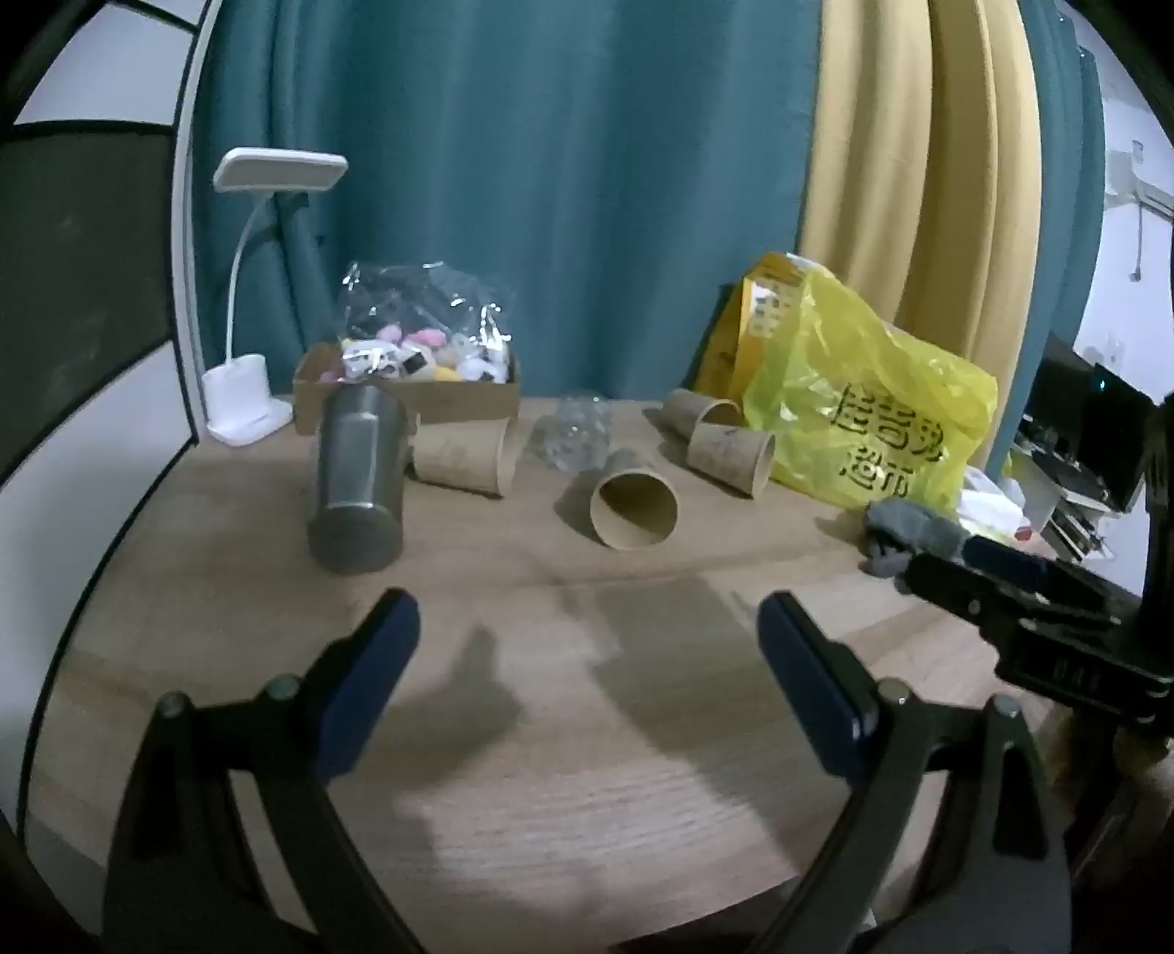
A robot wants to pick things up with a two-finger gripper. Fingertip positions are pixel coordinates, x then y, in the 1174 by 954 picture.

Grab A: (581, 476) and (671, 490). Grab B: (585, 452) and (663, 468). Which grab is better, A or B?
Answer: A

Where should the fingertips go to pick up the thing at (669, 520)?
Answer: [[586, 484], [692, 514]]

